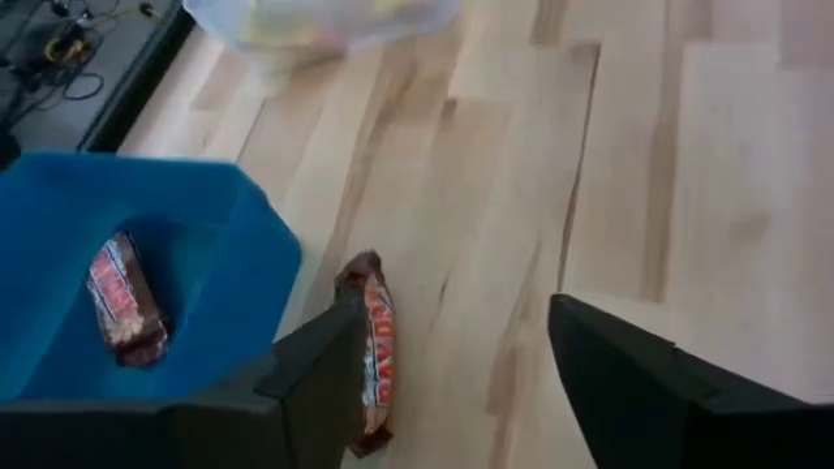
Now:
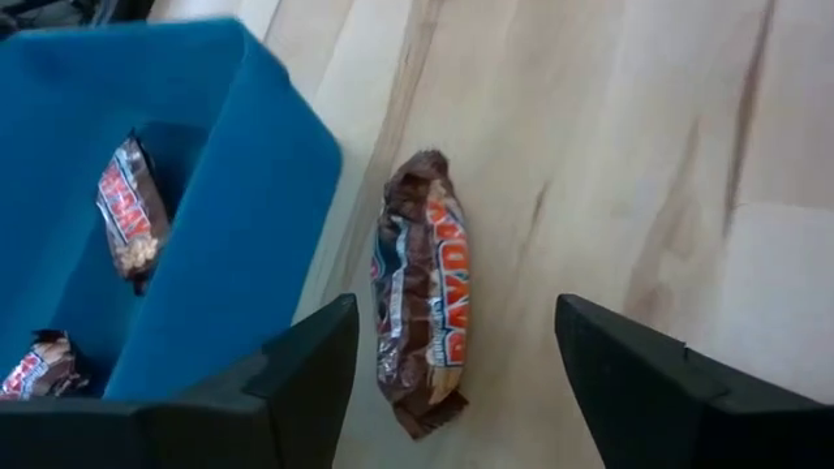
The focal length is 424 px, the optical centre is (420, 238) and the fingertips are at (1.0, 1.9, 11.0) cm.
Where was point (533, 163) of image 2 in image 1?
[439, 261]
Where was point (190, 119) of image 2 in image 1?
[171, 217]
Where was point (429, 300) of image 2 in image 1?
[365, 358]
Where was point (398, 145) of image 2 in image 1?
[344, 245]
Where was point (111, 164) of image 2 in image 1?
[101, 253]
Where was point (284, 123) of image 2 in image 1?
[263, 235]
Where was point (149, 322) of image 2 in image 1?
[169, 380]
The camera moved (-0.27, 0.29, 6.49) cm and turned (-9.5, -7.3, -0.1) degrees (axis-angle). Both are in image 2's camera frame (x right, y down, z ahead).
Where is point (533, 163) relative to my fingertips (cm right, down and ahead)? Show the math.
In image 1: (439, 261)
Lens distortion: small
With the camera's turn undone = (439, 261) rotated by (9.5, 7.3, 0.1) degrees = (494, 190)
Shift in x = 494 - 533 = -39 px
Pixels from centre = 494 - 420 = 74 px
Depth = (focal length · move right - pixels from centre · move ahead) / shift = (424 · (-0.27) - 74 · 6.49) / (-39) = (-114.48 - 480.26) / (-39) = -594.74 / (-39) = 15.2 cm
Right of the camera = (x - centre x) · depth / focal length = (533 - 420) · 15.2 / 424 = 4.1 cm
Down from the camera = (y - centre y) · depth / focal length = (163 - 238) · 15.2 / 424 = -2.7 cm
From the fingertips = (right, down, depth) - fingertips = (4.1, -2.7, 15.2) - (1.0, 1.9, 11.0) = (3.1, -4.6, 4.2) cm
Between the fingers? no
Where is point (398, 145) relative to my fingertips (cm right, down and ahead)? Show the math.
In image 1: (344, 245)
Lens distortion: small
With the camera's turn undone = (344, 245) rotated by (9.5, 7.3, 0.1) degrees = (398, 174)
Shift in y = 174 - 145 = 29 px
Pixels from centre = 174 - 238 = -64 px
Depth = (focal length · move down - pixels from centre · move ahead) / shift = (424 · 0.29 - (-64) · 6.49) / 29 = (122.96 - (-415.36)) / 29 = 538.32 / 29 = 18.6 cm
Right of the camera = (x - centre x) · depth / focal length = (398 - 420) · 18.6 / 424 = -1.0 cm
Down from the camera = (y - centre y) · depth / focal length = (145 - 238) · 18.6 / 424 = -4.1 cm
From the fingertips = (right, down, depth) - fingertips = (-1.0, -4.1, 18.6) - (1.0, 1.9, 11.0) = (-2.0, -6.0, 7.6) cm
Between the fingers? no
